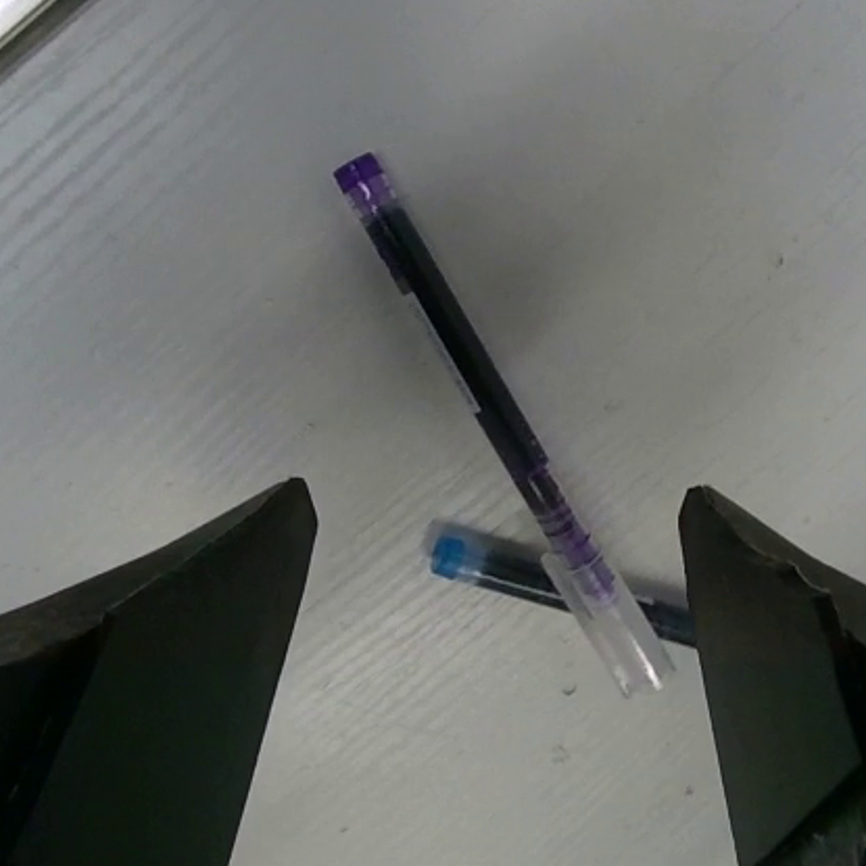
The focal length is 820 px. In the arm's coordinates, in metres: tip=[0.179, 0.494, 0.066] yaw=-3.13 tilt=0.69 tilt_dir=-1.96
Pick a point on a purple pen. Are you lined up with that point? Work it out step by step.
Purple pen: at (599, 597)
Going straight down, the gripper lands at: (442, 434)
Offset right in the picture ≈ 0.037 m
Offset up in the picture ≈ -0.042 m
Picture right, in the arm's axes = (cos(yaw), sin(yaw)) = (cos(-3.13), sin(-3.13)) = (-1.000, -0.012)
Picture up, in the arm's axes = (-sin(yaw), cos(yaw)) = (0.012, -1.000)
Move = offset right * picture right + offset up * picture up = 0.037 * (-1.000, -0.012) + (-0.042) * (0.012, -1.000) = (-0.038, 0.042) m
New position = tip + move = (0.179, 0.494) + (-0.038, 0.042) = (0.141, 0.536) m
Length of the move = sqrt((-0.038)^2 + 0.042^2) = 0.057 m
Lined up (within 0.02 m)? 0.057 >= 0.02, so no
